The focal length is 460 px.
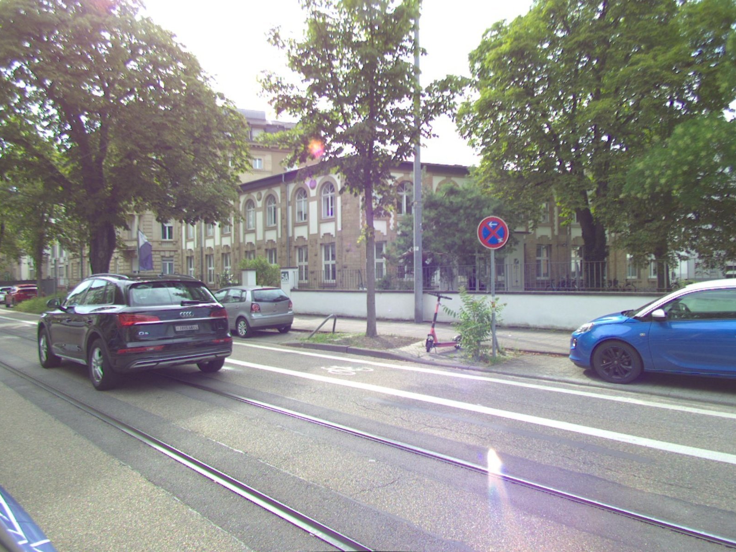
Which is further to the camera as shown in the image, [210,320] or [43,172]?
[43,172]

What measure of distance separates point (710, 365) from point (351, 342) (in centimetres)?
666

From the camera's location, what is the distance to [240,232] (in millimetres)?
32607

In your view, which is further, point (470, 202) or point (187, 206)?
point (187, 206)

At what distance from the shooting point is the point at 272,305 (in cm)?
1319

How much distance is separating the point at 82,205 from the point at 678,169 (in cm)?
2584

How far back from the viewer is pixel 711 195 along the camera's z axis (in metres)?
16.0

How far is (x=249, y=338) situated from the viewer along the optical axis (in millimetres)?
6041

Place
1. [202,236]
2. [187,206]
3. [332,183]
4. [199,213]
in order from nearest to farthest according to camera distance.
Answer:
1. [199,213]
2. [187,206]
3. [332,183]
4. [202,236]

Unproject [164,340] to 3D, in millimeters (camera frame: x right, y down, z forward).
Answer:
(-2390, 741, 5400)

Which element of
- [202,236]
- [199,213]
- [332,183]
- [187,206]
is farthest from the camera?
[202,236]

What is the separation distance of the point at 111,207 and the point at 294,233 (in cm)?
1016

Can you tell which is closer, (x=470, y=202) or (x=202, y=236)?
(x=470, y=202)

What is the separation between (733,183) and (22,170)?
30.1 metres

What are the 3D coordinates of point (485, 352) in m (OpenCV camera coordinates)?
(2.29, 1.44, 8.95)

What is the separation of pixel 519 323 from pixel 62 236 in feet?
108

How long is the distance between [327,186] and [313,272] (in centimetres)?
500

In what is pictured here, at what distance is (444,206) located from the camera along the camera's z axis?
20.7 meters

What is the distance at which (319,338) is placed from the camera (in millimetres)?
11793

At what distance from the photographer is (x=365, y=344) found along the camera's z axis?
10.3m

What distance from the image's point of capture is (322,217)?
27.2m

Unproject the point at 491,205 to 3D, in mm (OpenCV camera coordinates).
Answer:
(5169, -2863, 19324)

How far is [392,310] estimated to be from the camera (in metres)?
15.5
